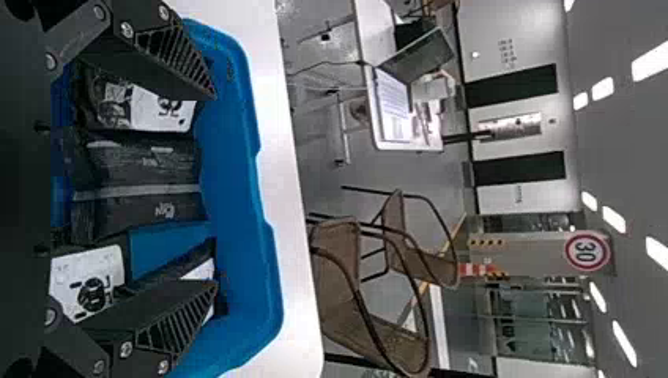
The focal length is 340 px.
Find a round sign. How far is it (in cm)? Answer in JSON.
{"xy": [588, 249], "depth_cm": 400.9}
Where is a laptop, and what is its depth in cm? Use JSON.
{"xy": [427, 52], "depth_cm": 117.9}
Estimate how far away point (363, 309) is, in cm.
103.9
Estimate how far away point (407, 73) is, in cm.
130.7
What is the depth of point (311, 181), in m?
2.077
